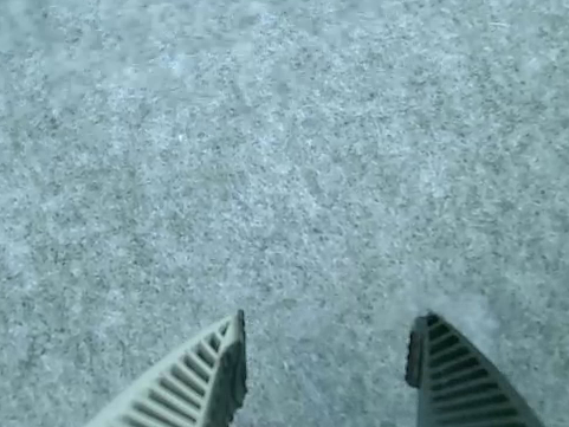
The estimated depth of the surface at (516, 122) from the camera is 189 mm.
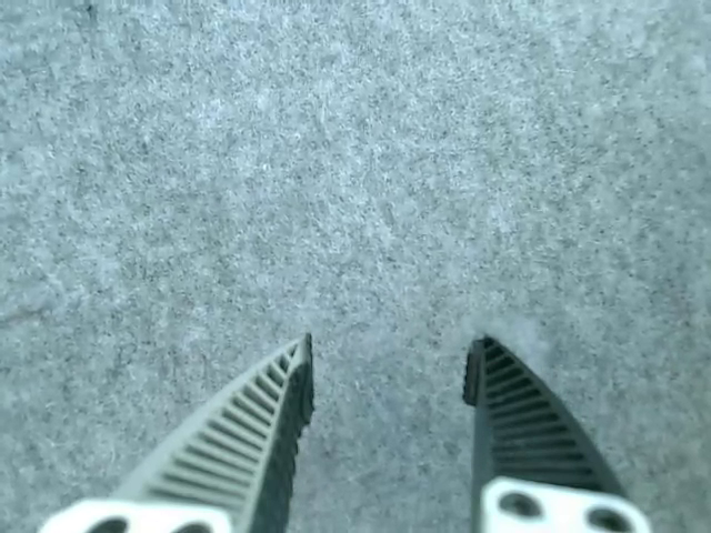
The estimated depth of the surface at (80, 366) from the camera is 170 mm.
